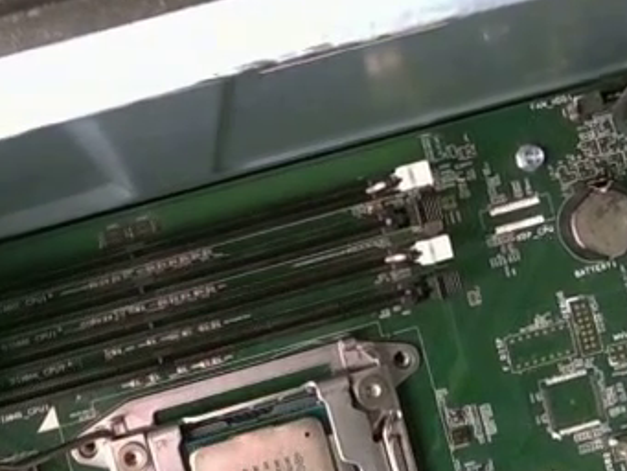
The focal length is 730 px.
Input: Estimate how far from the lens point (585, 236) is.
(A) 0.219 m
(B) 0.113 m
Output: A
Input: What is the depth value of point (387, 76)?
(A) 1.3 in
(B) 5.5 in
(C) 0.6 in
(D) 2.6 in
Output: B
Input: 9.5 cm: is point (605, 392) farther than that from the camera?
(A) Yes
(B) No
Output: A
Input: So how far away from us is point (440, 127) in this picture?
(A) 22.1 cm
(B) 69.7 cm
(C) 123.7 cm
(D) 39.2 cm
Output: A
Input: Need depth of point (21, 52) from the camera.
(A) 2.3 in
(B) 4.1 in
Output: A
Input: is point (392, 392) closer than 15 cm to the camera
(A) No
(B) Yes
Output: A
